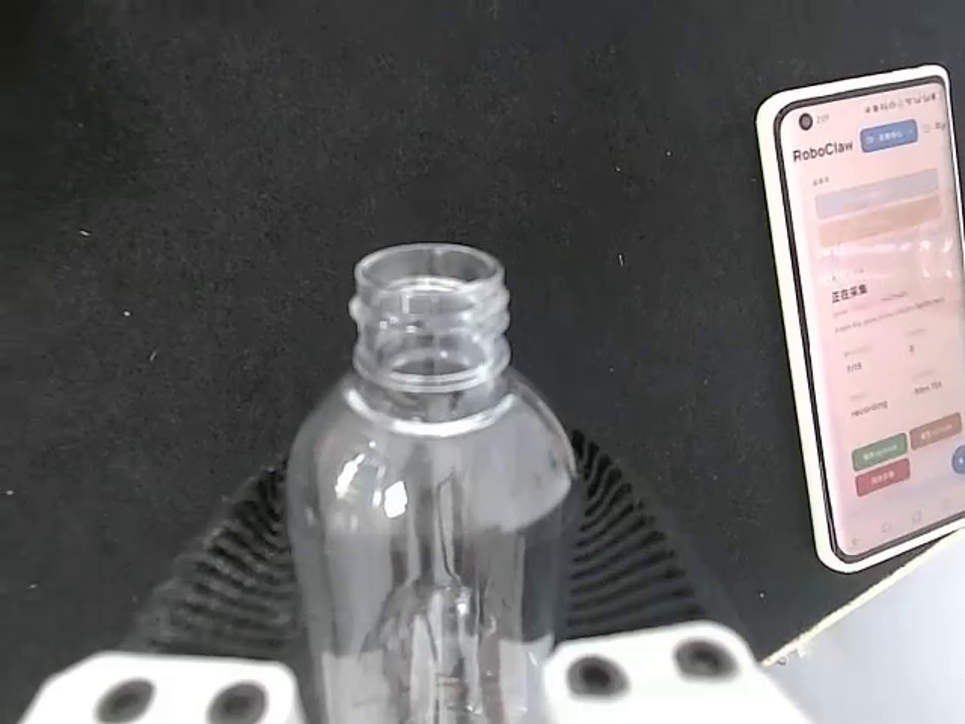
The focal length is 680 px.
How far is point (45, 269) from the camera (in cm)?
16.9
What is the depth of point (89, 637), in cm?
18.1
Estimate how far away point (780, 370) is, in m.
0.228
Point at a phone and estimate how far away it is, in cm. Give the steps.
Position in the image: (884, 311)
Opposite edges: (849, 78), (908, 548)
Apparent size = sqrt((908 - 849)^2 + (548 - 78)^2) = 474 px
True size ≈ 16.5 cm
Depth = focal length * true size / apparent size = 680 * 16.5 / 474 = 23.7 cm
